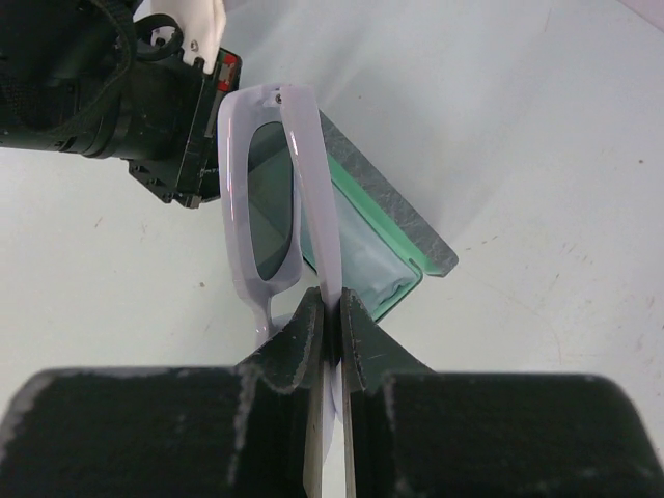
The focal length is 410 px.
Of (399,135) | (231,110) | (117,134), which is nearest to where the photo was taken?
(231,110)

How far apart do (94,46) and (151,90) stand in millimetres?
52

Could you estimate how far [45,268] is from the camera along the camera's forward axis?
1.110 ft

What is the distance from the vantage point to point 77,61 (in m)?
0.167

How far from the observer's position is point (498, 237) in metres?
0.354

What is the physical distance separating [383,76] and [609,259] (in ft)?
0.855

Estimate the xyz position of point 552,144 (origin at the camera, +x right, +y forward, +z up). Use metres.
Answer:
(0.196, 0.366, 0.097)

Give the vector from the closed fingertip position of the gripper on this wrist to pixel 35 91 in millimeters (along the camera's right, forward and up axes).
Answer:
(-125, 19, 84)

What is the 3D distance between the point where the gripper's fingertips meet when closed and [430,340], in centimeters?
21.7

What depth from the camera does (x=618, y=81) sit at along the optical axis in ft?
1.232

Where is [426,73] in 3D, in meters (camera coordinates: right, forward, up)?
(0.083, 0.369, 0.163)

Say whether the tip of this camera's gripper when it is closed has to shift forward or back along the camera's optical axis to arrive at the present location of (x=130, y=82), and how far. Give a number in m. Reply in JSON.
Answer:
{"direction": "forward", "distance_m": 0.057}

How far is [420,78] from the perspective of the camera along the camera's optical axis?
1.210 ft

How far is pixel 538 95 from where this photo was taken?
1.217 feet

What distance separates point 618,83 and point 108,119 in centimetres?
42.6

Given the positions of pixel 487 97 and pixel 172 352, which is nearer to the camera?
pixel 172 352

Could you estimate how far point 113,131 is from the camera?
0.685 ft

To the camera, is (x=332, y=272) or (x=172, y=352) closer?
(x=332, y=272)

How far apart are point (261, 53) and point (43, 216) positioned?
238mm

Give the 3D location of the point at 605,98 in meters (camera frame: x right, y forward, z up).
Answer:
(0.250, 0.373, 0.143)

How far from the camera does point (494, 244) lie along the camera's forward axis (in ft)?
1.160

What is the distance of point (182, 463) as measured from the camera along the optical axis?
0.030 metres

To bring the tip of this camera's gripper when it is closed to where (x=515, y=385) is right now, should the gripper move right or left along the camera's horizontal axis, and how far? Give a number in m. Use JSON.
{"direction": "right", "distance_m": 0.016}

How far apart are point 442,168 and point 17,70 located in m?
0.298

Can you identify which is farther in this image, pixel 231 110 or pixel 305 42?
pixel 305 42

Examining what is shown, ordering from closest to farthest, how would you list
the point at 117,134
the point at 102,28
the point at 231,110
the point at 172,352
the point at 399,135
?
the point at 231,110 < the point at 102,28 < the point at 117,134 < the point at 172,352 < the point at 399,135

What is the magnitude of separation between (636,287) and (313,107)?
0.370 meters
